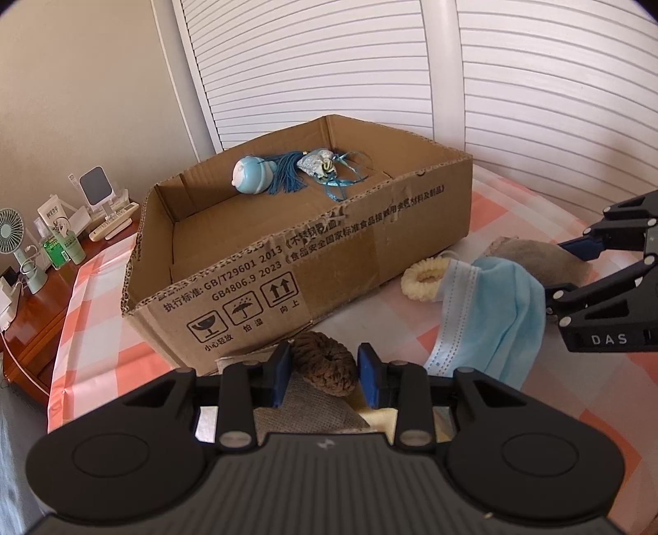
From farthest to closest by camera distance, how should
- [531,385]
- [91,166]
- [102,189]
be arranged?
[91,166] → [102,189] → [531,385]

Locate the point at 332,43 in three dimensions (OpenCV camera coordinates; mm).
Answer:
(11, -408, 432)

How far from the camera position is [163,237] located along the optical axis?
277 millimetres

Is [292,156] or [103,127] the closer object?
[292,156]

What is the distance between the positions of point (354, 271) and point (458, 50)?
352mm

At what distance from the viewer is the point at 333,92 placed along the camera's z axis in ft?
1.687

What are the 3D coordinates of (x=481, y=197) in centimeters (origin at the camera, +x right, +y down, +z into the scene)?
(16.2, -7.9, 28.3)

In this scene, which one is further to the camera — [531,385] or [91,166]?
[91,166]

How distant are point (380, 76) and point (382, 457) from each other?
1.732 ft

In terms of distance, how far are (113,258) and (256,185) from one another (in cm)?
22.0

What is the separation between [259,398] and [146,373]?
0.161m

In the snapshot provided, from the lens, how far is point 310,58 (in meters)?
0.483

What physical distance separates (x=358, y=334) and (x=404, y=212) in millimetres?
82

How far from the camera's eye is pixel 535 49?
229 millimetres

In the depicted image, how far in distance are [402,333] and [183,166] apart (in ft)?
3.020

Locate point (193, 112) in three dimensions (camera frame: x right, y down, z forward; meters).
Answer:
(-0.411, -0.499, 0.794)

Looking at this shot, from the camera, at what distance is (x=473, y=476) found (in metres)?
0.043

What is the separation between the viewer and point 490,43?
265 millimetres

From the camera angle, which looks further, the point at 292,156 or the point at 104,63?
the point at 104,63

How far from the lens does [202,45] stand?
24.38 inches

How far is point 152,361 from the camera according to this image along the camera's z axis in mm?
204

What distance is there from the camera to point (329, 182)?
324 mm

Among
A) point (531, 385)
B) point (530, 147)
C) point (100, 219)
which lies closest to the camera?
point (531, 385)
